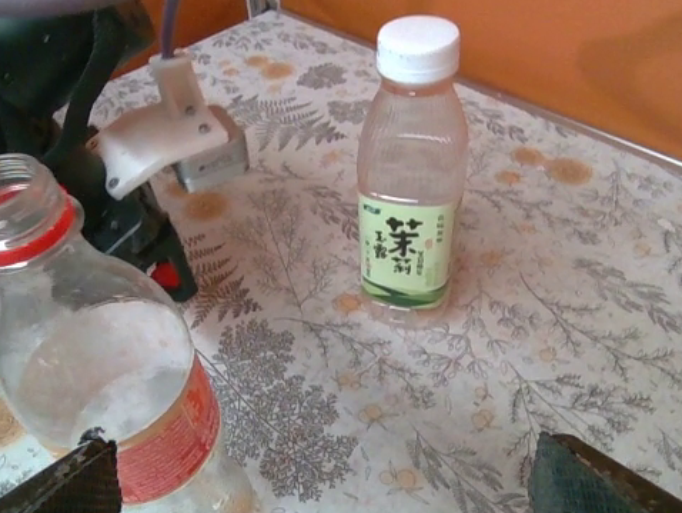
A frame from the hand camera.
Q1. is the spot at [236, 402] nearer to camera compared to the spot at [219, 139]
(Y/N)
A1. N

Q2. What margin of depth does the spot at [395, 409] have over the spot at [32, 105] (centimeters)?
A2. 12.6 cm

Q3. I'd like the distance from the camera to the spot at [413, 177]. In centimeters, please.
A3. 30.3 cm

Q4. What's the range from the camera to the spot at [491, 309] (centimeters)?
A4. 40.6 cm

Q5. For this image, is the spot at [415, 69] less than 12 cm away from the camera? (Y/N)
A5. N

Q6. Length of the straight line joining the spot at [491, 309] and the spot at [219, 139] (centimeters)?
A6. 22.9 cm

